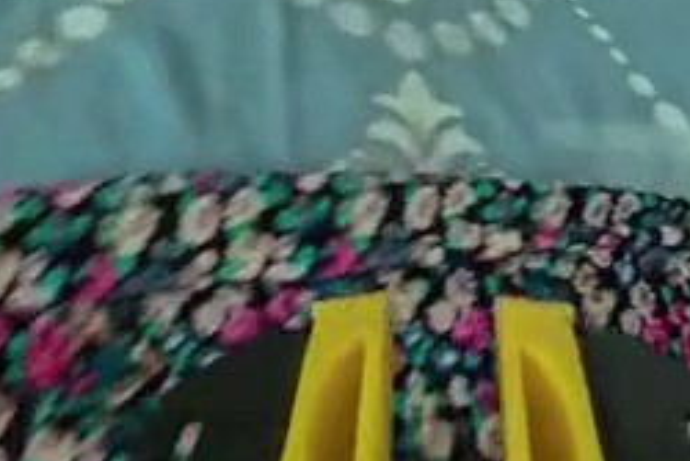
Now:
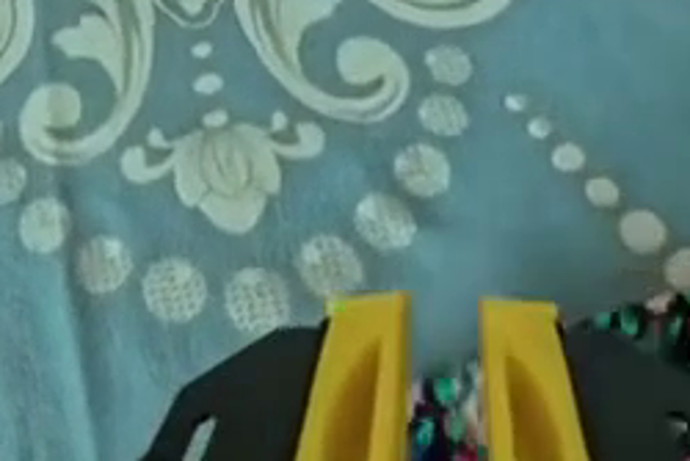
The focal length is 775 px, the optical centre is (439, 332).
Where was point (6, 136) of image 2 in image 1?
out of view
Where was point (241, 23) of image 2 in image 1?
out of view
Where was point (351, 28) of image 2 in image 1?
out of view
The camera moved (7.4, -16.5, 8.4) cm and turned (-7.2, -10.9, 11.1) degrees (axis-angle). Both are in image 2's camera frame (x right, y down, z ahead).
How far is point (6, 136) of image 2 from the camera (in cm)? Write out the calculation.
In image 1: out of view, so can't triangulate
Estimated depth ~ 24.3 cm
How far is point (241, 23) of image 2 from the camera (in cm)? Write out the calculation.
In image 1: out of view, so can't triangulate
Estimated depth ~ 26.5 cm
